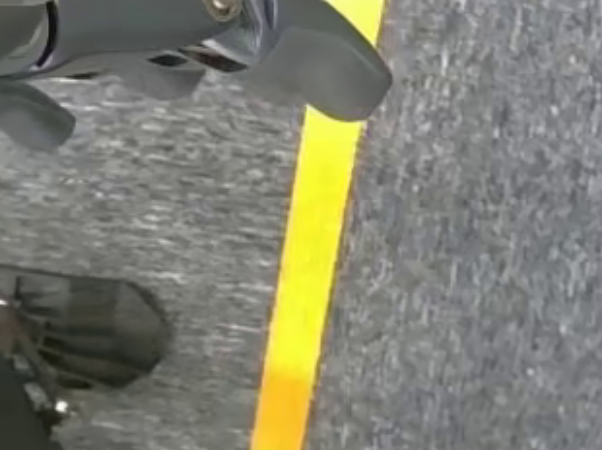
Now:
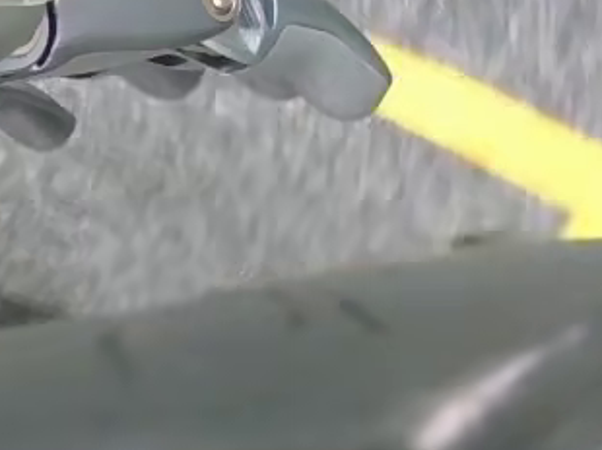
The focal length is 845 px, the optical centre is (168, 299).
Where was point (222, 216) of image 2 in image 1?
[267, 191]
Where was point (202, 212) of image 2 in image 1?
[247, 193]
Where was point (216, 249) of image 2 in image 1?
[272, 225]
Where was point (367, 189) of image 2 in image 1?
[407, 119]
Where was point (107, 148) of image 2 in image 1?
[136, 158]
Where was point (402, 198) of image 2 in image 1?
[447, 117]
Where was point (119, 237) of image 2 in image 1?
[174, 241]
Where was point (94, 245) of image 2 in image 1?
[152, 256]
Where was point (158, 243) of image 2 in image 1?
[213, 236]
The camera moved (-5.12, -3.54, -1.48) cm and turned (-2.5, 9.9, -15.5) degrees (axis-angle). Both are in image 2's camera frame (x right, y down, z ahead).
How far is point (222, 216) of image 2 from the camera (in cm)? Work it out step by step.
In image 1: (267, 191)
Lens distortion: small
Without the rotation = (267, 191) rotated by (2.5, -9.9, 15.5) degrees = (153, 165)
Shift in x = 153 − 222 = -69 px
Pixels from centre = 153 − 168 = -15 px
Depth = (focal length × move right − pixels from centre × move ahead) ÷ shift = (845 × (-5.12) − (-15) × (-1.48)) ÷ (-69) = (-4326.4 − 22.2) ÷ (-69) = -4348.6 ÷ (-69) = 63.0 cm
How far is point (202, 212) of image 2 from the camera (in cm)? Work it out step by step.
In image 1: (247, 193)
Lens distortion: small
Without the rotation = (247, 193) rotated by (2.5, -9.9, 15.5) degrees = (133, 162)
Shift in x = 133 − 202 = -69 px
Pixels from centre = 133 − 168 = -35 px
Depth = (focal length × move right − pixels from centre × move ahead) ÷ shift = (845 × (-5.12) − (-35) × (-1.48)) ÷ (-69) = (-4326.4 − 51.8) ÷ (-69) = -4378.2 ÷ (-69) = 63.5 cm
